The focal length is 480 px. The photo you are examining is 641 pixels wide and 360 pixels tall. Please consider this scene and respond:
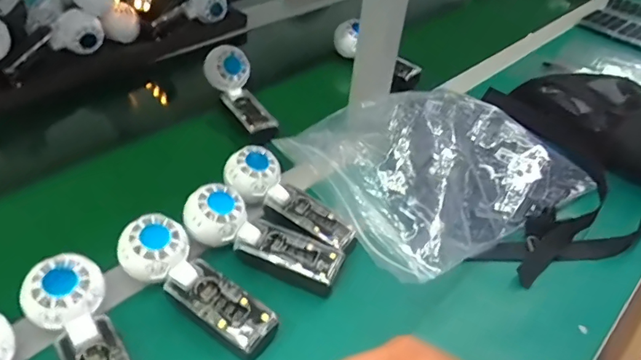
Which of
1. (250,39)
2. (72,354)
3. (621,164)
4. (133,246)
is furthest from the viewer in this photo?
(250,39)

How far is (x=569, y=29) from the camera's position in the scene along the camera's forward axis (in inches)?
40.70

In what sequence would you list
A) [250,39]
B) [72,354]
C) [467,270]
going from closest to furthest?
[72,354] → [467,270] → [250,39]

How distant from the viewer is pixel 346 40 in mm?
838

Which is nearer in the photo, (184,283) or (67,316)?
(67,316)

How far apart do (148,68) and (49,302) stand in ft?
1.822

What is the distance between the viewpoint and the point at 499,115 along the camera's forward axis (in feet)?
2.251

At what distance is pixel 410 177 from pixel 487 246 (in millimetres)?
115

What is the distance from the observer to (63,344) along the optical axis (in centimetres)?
39.5

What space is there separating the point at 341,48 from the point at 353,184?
16.49 inches

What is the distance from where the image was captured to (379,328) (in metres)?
0.475

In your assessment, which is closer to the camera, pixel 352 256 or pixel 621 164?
pixel 352 256

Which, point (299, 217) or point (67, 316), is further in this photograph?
point (299, 217)

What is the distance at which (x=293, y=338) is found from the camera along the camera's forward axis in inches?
18.95

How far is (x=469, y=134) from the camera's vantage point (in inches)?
24.64

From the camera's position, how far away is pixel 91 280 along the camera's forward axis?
0.421 metres

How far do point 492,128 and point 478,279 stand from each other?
9.39 inches

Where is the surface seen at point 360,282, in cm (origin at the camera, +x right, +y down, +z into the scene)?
(3.9, 10.0, 47.5)

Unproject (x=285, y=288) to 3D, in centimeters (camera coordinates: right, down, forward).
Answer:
(-3.6, 11.1, 49.6)

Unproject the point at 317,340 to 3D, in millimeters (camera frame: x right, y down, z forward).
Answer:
(-3, 160, 481)

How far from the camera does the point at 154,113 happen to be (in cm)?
92.0

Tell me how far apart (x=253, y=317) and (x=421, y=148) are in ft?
0.901

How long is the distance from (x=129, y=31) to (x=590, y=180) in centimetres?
73.9
